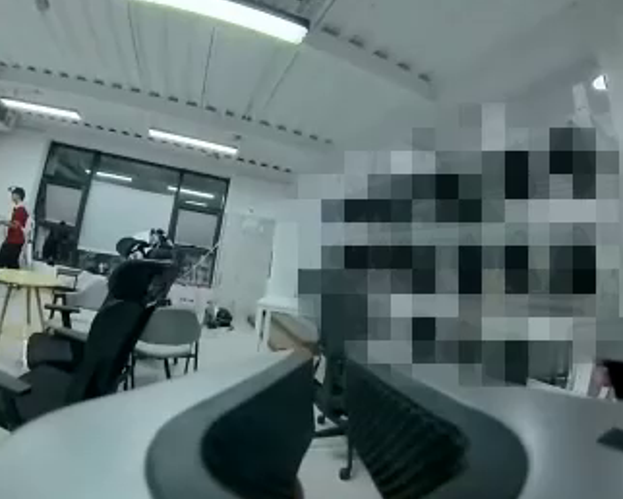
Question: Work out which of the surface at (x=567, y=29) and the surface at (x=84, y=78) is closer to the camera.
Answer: surface at (x=567, y=29)

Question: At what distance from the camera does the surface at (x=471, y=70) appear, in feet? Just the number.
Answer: 6.3

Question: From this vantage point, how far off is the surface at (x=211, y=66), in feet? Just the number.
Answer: 8.0

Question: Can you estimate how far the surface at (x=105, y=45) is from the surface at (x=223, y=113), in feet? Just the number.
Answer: 5.3

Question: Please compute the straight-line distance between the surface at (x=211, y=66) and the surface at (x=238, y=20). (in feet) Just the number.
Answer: 4.1

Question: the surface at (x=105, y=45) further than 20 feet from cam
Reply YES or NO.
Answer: NO

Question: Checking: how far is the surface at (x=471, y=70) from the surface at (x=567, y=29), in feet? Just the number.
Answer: 2.7

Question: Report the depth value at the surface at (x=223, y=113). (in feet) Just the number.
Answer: 11.2

